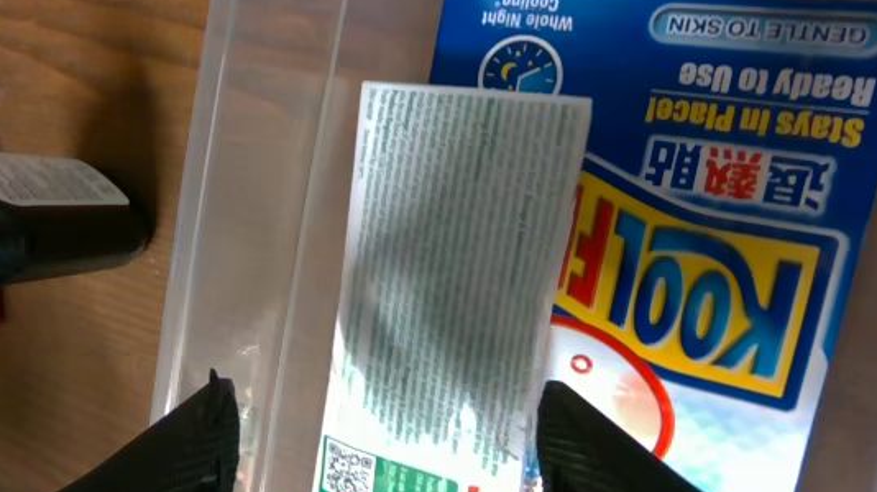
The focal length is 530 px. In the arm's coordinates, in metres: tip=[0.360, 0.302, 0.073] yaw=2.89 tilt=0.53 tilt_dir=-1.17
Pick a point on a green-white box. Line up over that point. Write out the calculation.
Green-white box: pixel (459, 264)
Where the gripper would land: (418, 391)
Error right in the picture ≈ 0.009 m
Error up in the picture ≈ 0.027 m
Picture right, in the arm's axes = (cos(yaw), sin(yaw)) = (cos(2.89), sin(2.89)) = (-0.969, 0.249)
Picture up, in the arm's axes = (-sin(yaw), cos(yaw)) = (-0.249, -0.969)
Move = error right * picture right + error up * picture up = 0.009 * (-0.969, 0.249) + 0.027 * (-0.249, -0.969) = (-0.015, -0.024) m
New position = tip + move = (0.360, 0.302) + (-0.015, -0.024) = (0.345, 0.278) m
Distance to move = sqrt((-0.015)^2 + (-0.024)^2) = 0.028 m
Already lined up (within 0.02 m)? 0.028 >= 0.02, so no
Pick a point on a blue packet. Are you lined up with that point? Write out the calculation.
Blue packet: pixel (721, 264)
Where the gripper would land: (418, 391)
Error right in the picture ≈ 0.062 m
Error up in the picture ≈ 0.026 m
Picture right, in the arm's axes = (cos(yaw), sin(yaw)) = (cos(2.89), sin(2.89)) = (-0.969, 0.249)
Picture up, in the arm's axes = (-sin(yaw), cos(yaw)) = (-0.249, -0.969)
Move = error right * picture right + error up * picture up = 0.062 * (-0.969, 0.249) + 0.026 * (-0.249, -0.969) = (-0.067, -0.010) m
New position = tip + move = (0.360, 0.302) + (-0.067, -0.010) = (0.293, 0.292) m
Distance to move = sqrt((-0.067)^2 + (-0.010)^2) = 0.068 m
Lined up (within 0.02 m)? 0.068 >= 0.02, so no
